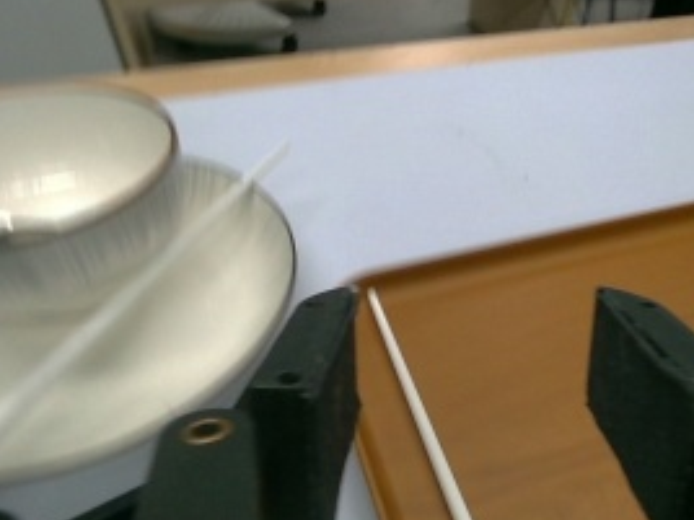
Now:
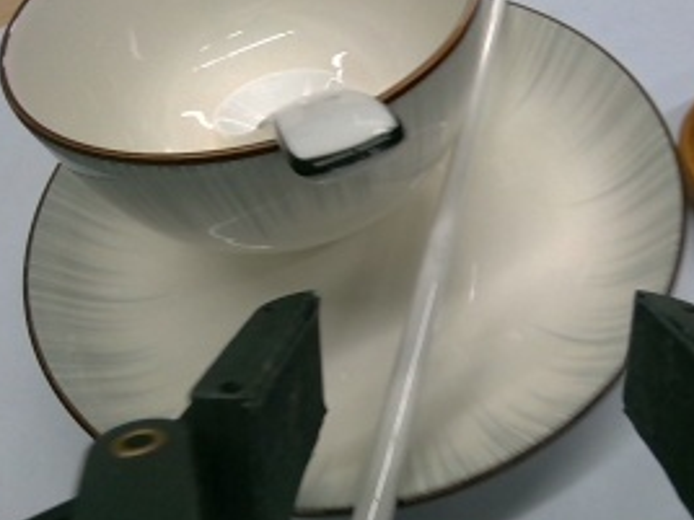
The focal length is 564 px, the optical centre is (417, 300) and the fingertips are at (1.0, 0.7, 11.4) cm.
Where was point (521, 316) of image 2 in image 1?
[158, 394]
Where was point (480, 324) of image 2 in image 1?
[122, 396]
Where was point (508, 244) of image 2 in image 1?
[181, 344]
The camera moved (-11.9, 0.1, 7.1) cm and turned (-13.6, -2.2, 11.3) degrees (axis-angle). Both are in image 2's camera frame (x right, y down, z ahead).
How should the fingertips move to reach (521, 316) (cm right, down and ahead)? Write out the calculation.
Match in image 1: (158, 394)
Lens distortion: small
Without the rotation = (158, 394) rotated by (13.6, 2.2, -11.3) degrees = (198, 305)
Parallax in x = 198 − 521 = -323 px
Pixels from centre = 198 − 417 = -219 px
Depth = (focal length × move right − pixels from centre × move ahead) / parallax = (564 × (-11.9) − (-219) × 7.1) / (-323) = (-6711.6 − (-1554.9)) / (-323) = -5156.7 / (-323) = 16.0 cm
Right of the camera = (x − centre x) × depth / focal length = (521 − 417) × 16.0 / 564 = 3.0 cm
Down from the camera = (y − centre y) × depth / focal length = (316 − 300) × 16.0 / 564 = 0.5 cm
From the fingertips = (right, down, depth) − fingertips = (3.0, 0.5, 16.0) − (1.0, 0.7, 11.4) = (2.0, -0.2, 4.6) cm
Between the fingers? no
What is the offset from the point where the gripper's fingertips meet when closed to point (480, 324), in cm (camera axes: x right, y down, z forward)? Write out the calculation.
Match in image 1: (122, 396)
Lens distortion: small
Without the rotation = (122, 396) rotated by (13.6, 2.2, -11.3) degrees = (166, 313)
Parallax in x = 166 − 480 = -314 px
Pixels from centre = 166 − 417 = -251 px
Depth = (focal length × move right − pixels from centre × move ahead) / parallax = (564 × (-11.9) − (-251) × 7.1) / (-314) = (-6711.6 − (-1782.1)) / (-314) = -4929.5 / (-314) = 15.7 cm
Right of the camera = (x − centre x) × depth / focal length = (480 − 417) × 15.7 / 564 = 1.8 cm
Down from the camera = (y − centre y) × depth / focal length = (324 − 300) × 15.7 / 564 = 0.7 cm
From the fingertips = (right, down, depth) − fingertips = (1.8, 0.7, 15.7) − (1.0, 0.7, 11.4) = (0.8, 0.0, 4.3) cm
Between the fingers? no
